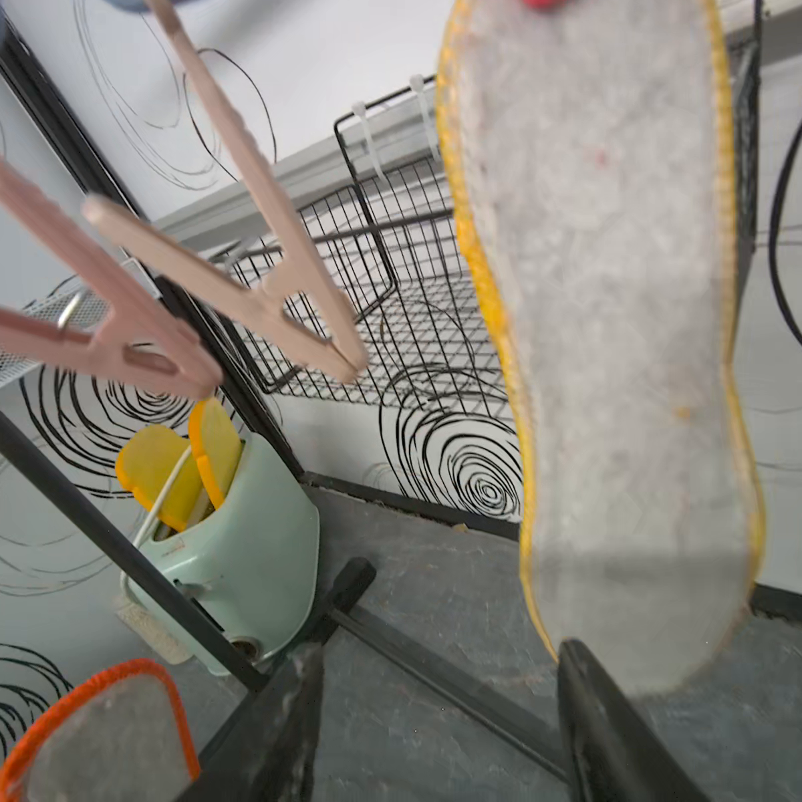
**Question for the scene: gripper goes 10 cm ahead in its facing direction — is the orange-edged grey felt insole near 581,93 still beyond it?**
No.

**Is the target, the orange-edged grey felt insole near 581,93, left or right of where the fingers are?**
Right.

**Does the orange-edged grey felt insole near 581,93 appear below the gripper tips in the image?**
No.

